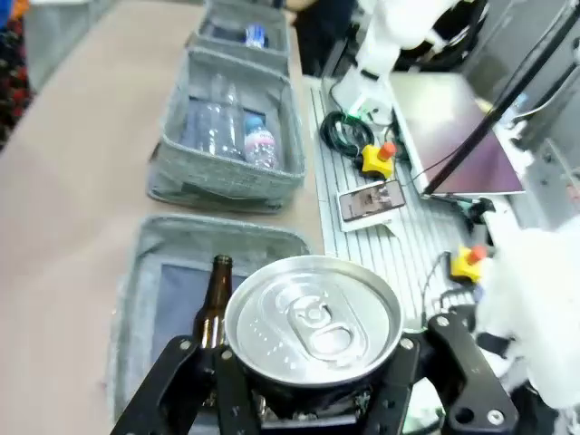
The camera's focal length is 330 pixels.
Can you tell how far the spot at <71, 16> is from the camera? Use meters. 1.485 m
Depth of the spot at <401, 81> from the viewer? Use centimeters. 108.5 cm
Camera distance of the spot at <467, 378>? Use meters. 0.078 m
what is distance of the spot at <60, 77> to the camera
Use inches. 21.1 in
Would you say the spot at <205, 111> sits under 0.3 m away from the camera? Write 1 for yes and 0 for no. 0
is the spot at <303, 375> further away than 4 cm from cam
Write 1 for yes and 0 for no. 1
